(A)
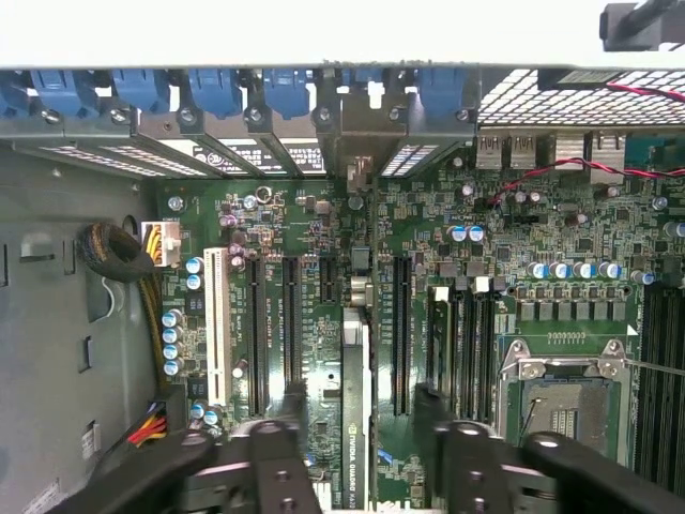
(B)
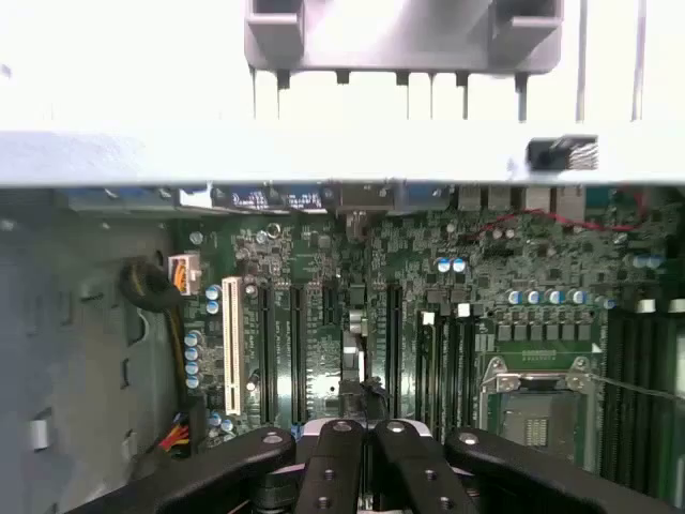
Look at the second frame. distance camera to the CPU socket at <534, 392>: 27.4 centimeters
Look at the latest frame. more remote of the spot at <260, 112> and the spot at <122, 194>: the spot at <260, 112>
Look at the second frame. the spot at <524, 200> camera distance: 24.2 centimeters
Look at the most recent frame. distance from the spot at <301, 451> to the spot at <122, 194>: 11.4 centimeters
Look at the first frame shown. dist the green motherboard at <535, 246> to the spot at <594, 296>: 4.4 centimeters
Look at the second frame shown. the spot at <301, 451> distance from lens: 10.2 centimeters
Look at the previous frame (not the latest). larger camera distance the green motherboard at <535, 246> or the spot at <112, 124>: the green motherboard at <535, 246>
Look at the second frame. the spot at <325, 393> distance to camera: 27.6 centimeters
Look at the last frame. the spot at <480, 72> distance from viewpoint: 27.9 centimeters
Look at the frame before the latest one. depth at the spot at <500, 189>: 23.3 centimeters
